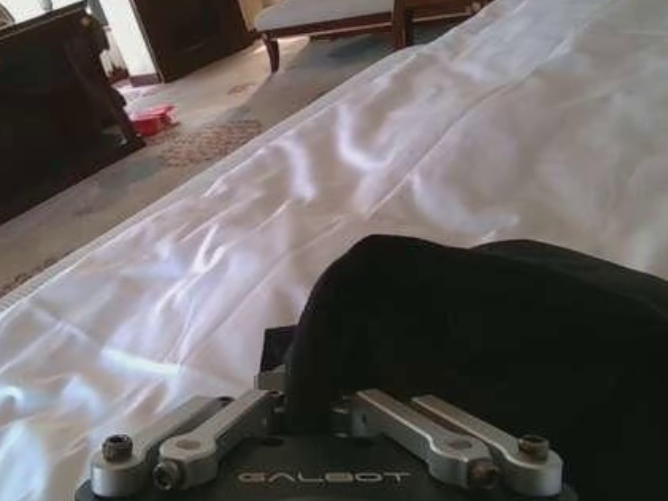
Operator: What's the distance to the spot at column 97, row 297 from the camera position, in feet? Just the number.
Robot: 1.8
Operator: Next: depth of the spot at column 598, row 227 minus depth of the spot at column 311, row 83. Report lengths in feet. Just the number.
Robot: -10.2
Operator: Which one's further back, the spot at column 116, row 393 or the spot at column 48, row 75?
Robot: spot at column 48, row 75
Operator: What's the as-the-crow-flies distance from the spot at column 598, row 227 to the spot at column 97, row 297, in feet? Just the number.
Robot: 1.4
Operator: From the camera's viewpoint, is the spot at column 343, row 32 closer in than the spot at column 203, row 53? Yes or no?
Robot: Yes
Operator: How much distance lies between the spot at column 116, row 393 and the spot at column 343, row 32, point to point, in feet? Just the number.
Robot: 11.7
